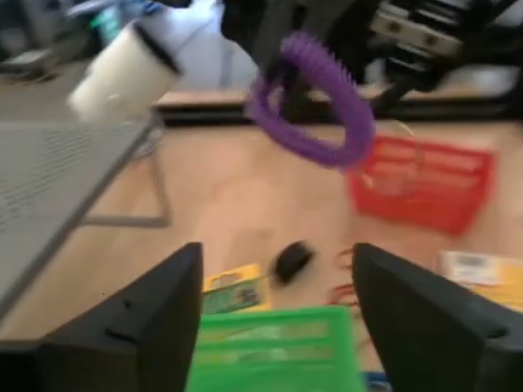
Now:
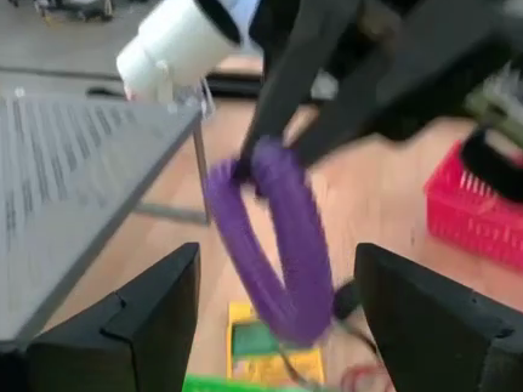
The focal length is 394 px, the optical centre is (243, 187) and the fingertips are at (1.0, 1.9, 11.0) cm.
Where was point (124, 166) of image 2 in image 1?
[83, 176]
